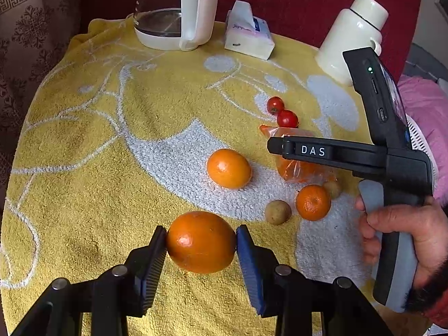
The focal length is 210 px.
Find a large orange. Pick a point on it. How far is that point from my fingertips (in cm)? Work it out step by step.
Where the fingertips would meet: at (200, 231), depth ≈ 13.1 cm
Large orange: at (201, 242), depth ≈ 10.4 cm
Ahead = object depth - fingertip depth = 10.4 - 13.1 = -2.7 cm
Right of the fingertips ≈ 0.0 cm
Down from the fingertips ≈ -0.1 cm
Straight-line distance = sqrt(ahead^2 + right^2 + down^2) = sqrt((-2.7)^2 + 0.0^2 + (-0.1)^2) = 2.7 cm
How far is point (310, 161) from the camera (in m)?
0.15
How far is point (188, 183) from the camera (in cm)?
21.2
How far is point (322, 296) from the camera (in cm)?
6.1
